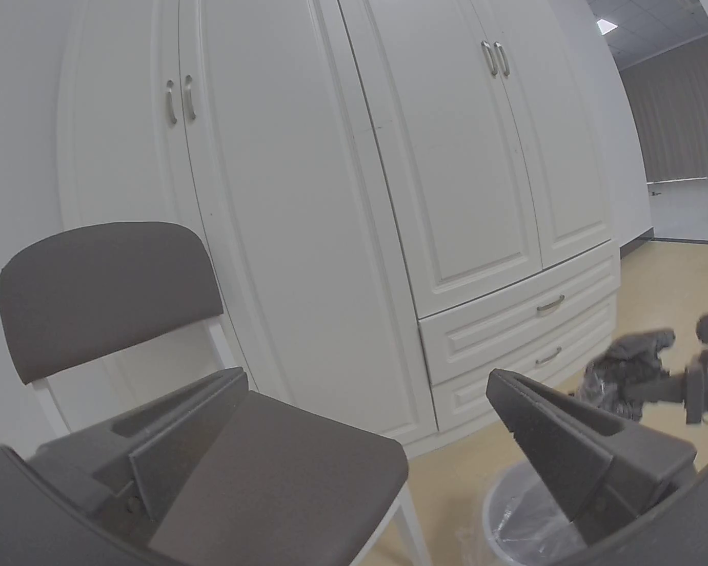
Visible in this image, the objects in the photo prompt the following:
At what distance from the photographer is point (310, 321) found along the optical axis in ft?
1.889

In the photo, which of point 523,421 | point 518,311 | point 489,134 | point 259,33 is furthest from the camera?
point 518,311

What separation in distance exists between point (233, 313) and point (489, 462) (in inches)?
30.00

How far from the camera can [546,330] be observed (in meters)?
0.671

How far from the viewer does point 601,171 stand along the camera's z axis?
2.037 ft

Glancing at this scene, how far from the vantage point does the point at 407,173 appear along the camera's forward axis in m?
0.538

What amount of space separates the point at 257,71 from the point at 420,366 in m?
0.779

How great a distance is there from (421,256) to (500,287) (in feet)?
0.780

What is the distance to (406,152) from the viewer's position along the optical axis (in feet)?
1.732

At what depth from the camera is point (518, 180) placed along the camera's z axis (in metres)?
0.582

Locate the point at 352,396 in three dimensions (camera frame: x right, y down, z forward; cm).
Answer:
(-0.4, 27.7, 63.0)

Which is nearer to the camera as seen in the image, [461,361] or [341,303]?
[341,303]

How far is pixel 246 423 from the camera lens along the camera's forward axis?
15.59 inches

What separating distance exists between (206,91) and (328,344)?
620mm

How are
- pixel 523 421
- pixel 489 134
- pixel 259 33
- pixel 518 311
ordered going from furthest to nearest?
pixel 518 311, pixel 489 134, pixel 259 33, pixel 523 421

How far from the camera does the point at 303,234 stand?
53.5 cm

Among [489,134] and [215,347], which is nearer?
[215,347]

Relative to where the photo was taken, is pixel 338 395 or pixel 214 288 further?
pixel 338 395

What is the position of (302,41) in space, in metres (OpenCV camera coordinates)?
(-0.122, -0.530, 0.438)

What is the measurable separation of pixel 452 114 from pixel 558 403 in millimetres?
656

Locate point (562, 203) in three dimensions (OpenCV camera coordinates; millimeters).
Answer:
(608, -214, 618)

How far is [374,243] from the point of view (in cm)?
56.0

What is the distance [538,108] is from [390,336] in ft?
2.469
